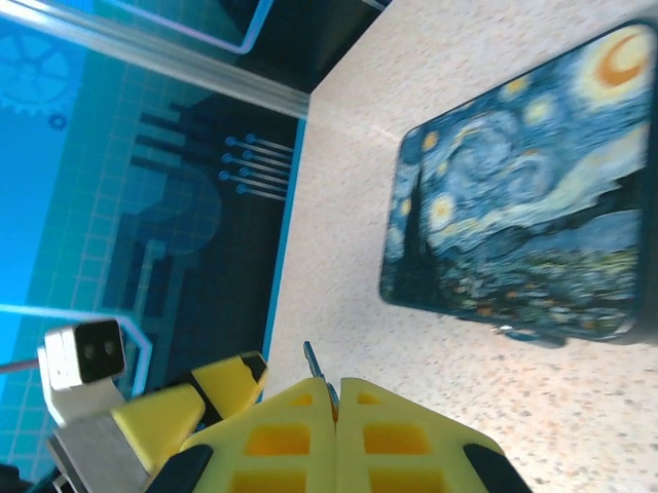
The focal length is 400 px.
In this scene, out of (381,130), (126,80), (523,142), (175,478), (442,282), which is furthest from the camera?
(126,80)

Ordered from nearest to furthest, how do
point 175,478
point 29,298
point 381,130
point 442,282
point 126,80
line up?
point 175,478 → point 442,282 → point 381,130 → point 29,298 → point 126,80

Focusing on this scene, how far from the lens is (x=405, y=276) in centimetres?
26.7

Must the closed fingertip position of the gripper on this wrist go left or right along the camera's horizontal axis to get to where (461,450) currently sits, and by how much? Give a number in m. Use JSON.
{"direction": "right", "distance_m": 0.019}

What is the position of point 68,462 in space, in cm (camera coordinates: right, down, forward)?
(-12.7, 10.3, 19.3)

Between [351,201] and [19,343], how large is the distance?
0.59 meters

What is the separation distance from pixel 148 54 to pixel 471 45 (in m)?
0.63

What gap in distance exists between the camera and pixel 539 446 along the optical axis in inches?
9.35

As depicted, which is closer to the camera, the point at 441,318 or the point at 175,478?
the point at 175,478

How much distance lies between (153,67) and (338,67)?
0.36 m

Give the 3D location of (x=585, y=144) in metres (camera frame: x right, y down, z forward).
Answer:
(0.106, -0.044, 0.166)

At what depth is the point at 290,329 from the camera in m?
0.66

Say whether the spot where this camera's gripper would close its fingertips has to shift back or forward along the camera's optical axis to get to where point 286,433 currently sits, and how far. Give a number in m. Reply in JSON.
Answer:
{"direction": "back", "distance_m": 0.021}

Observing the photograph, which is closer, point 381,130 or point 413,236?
point 413,236

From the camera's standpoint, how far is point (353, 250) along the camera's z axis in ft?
1.68

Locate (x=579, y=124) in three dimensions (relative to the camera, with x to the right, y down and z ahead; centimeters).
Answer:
(10.6, -5.4, 17.0)

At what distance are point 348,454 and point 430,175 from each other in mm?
226

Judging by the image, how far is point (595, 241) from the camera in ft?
0.51

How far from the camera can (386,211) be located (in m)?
0.46

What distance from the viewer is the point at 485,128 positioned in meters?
0.22

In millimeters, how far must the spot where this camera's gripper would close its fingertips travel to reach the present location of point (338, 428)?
26

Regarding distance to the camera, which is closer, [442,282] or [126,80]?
[442,282]

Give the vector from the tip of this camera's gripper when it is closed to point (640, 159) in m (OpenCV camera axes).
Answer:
(0.112, -0.068, 0.053)

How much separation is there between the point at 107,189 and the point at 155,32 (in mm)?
299

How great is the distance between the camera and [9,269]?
650 millimetres

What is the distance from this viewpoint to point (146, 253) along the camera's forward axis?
0.74 metres

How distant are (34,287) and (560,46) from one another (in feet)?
2.58
